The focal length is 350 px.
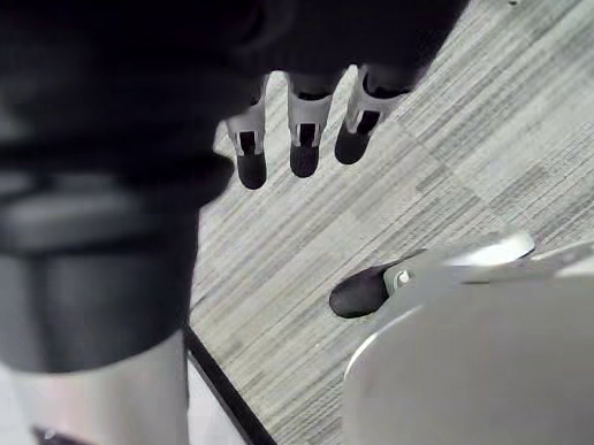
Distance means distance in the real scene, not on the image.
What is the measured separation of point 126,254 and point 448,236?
1.964ft

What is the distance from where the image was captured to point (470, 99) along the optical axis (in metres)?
0.61

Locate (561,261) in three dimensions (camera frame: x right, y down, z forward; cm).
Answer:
(14.4, 2.2, 20.9)

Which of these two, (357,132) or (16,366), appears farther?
(357,132)

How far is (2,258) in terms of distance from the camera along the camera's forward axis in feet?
0.20

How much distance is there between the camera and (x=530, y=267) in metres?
0.21

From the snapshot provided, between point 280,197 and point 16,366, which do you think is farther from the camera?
point 280,197

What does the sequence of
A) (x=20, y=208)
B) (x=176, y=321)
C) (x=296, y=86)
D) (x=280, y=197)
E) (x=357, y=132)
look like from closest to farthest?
1. (x=20, y=208)
2. (x=176, y=321)
3. (x=296, y=86)
4. (x=357, y=132)
5. (x=280, y=197)

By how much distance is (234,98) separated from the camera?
2.52 inches

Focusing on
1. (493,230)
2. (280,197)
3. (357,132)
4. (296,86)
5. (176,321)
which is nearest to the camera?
(176,321)

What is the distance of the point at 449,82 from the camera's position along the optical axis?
0.62 meters

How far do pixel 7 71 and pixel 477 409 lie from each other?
0.21m

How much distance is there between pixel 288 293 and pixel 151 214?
62.0 centimetres

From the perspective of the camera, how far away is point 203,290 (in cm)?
72.7

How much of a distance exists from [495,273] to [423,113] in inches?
18.19

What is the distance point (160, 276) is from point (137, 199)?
0.077ft

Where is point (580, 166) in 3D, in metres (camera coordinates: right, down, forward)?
(0.411, -0.081, 0.565)

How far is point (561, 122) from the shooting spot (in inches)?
22.69

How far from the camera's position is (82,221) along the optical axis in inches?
2.39

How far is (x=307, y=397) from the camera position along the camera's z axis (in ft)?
2.09

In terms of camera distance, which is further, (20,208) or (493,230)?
(493,230)

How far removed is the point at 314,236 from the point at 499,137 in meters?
0.33

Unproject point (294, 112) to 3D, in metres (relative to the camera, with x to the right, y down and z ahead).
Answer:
(-0.002, -0.047, 0.154)
